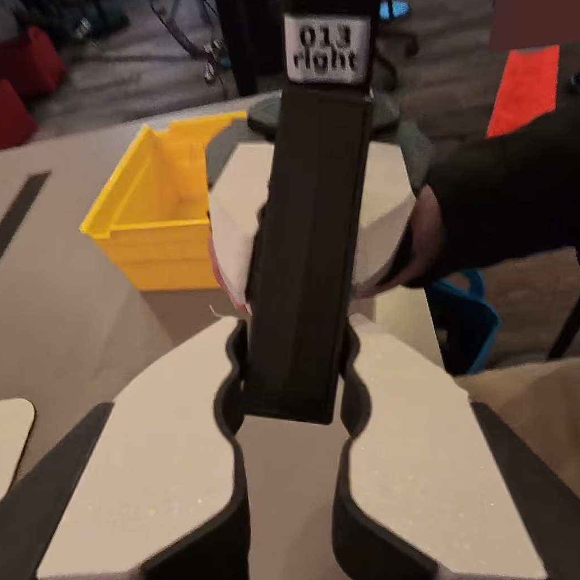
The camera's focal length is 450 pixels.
(1) Quick one: depth of the spot at pixel (152,104), in cm? A rough figure will do.
Solution: 285 cm.
(2) How far into the scene is the spot at pixel (468,326), counting from the camera, in cm? A rough figure will do.
Solution: 102 cm.
(3) the depth at the spot at pixel (110,196), in cm? A rough figure will do.
Solution: 53 cm.
(4) which is nearer, the spot at pixel (299,520) or the spot at pixel (371,169)
Solution: The spot at pixel (371,169).
